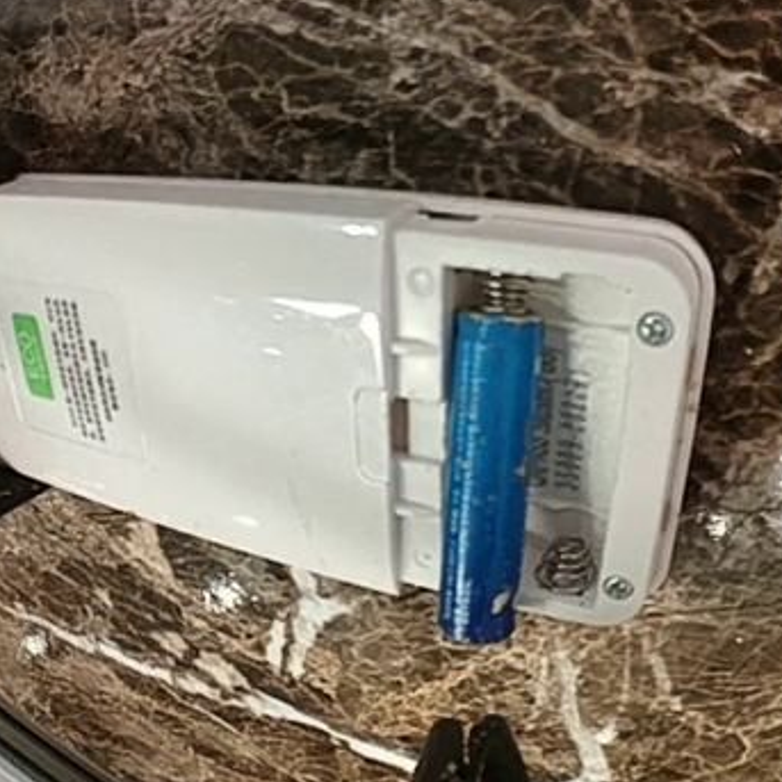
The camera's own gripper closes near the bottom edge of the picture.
Tell me the sideways distance I'd have to cover to line up with the blue battery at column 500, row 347.
Answer:
right 0.3 cm
How far to go forward till I'm level with the blue battery?
[1] 1.7 cm
[2] 3.0 cm
Answer:
[1] 1.7 cm
Up-down offset from the TCP line to the blue battery, per the wrist camera?
[1] up 5.0 cm
[2] down 5.0 cm
Answer:
[1] up 5.0 cm
